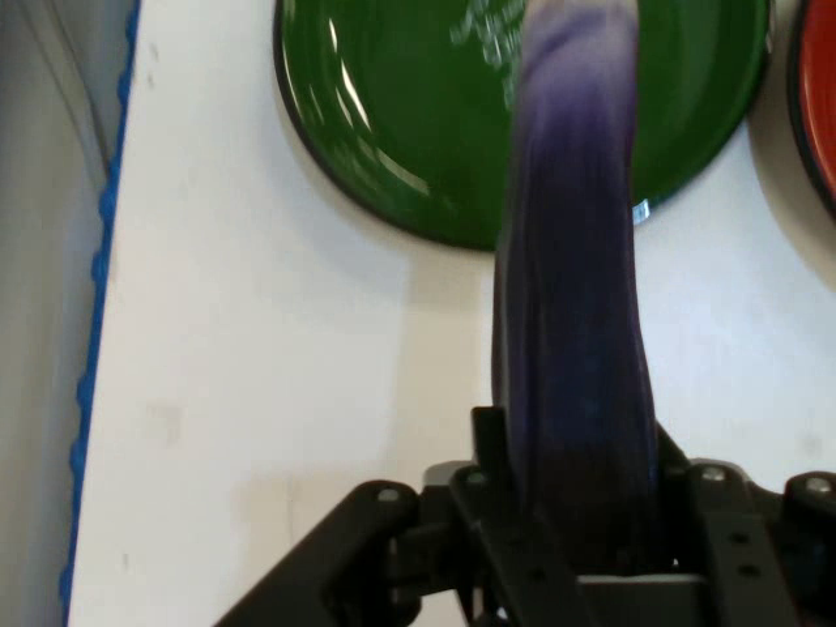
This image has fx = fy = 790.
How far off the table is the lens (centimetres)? 37.7 centimeters
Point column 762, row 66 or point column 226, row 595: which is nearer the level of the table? point column 226, row 595
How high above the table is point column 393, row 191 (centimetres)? 1.5 centimeters
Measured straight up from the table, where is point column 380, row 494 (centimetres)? 23.9 centimeters
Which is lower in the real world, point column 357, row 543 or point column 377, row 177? point column 377, row 177
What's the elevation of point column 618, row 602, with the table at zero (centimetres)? 26.3 centimeters
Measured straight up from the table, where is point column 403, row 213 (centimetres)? 1.8 centimeters
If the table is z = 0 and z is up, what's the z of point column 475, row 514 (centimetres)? 25.2 centimeters
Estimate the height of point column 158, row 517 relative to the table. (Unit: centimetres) 0.0 centimeters
